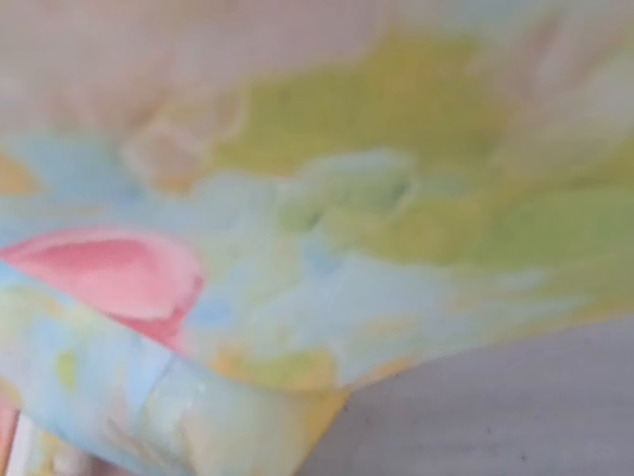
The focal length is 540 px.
What depth would a depth sensor at the camera report for the spot at pixel (5, 453)? (in inches)
Answer: Around 4.3 in.
Find the distance between the spot at pixel (468, 397) and the camera. (in inches)
Answer: Its depth is about 4.6 in.
Let me check the distance from the spot at pixel (205, 469) to the spot at pixel (5, 453). (in inches)
Answer: Around 2.2 in.
How far back from the lens is the spot at pixel (409, 407)? (in inches)
Answer: That's 4.6 in.
Guess how far the spot at pixel (412, 452) is from the lens. (in inches)
Answer: Its depth is about 4.6 in.
What's the z-distance of the spot at pixel (336, 475) from the camera? (in inches)
Answer: It's 4.6 in away.
